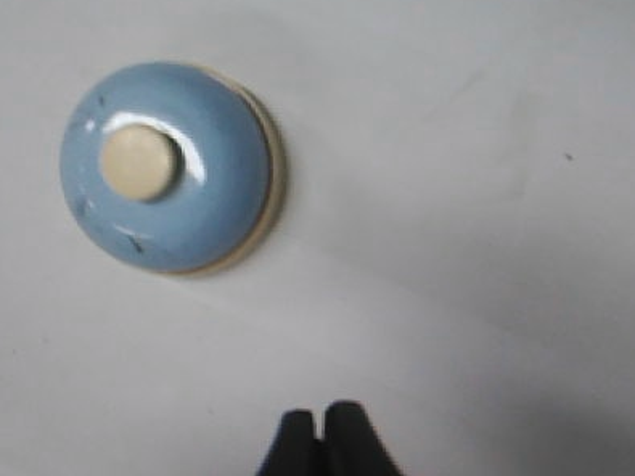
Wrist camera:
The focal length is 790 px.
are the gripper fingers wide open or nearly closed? They are nearly closed, with only a thin gap between the tips.
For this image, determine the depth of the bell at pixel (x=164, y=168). approx. 205 millimeters
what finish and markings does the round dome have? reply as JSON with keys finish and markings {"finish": "glossy", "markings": "a few small dark marks near the edge"}
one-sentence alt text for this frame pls A blue dome-shaped object with a cream button on top sits on a pale surface, with dark gripper tips at the bottom edge.
